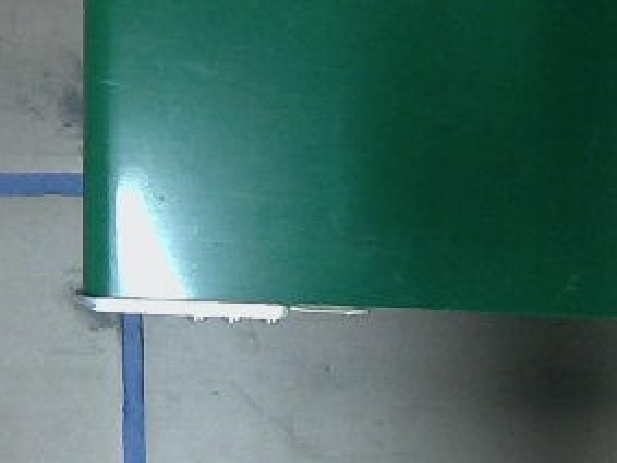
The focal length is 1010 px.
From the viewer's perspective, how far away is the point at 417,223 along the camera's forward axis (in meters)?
0.391

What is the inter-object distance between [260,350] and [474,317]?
0.101 m

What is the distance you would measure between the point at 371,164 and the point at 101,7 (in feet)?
0.379

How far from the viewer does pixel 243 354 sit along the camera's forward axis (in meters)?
0.472

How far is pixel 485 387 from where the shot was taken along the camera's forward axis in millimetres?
472

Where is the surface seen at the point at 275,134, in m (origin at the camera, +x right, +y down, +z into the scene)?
(-0.012, -0.037, 0.389)

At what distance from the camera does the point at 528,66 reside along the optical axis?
1.260ft

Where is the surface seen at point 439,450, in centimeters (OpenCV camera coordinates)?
(6.3, 10.5, 47.6)

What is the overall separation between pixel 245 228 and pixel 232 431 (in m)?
0.128

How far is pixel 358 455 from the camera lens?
477mm

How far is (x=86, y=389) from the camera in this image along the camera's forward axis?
0.476 metres

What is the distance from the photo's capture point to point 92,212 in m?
0.395

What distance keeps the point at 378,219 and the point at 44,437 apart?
20.2 centimetres

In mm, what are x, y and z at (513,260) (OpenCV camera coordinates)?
(80, 11, 391)

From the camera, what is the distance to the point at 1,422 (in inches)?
18.87

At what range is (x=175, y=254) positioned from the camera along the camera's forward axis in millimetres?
394

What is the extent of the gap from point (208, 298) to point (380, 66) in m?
0.111

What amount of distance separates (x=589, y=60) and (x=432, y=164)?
0.236 feet
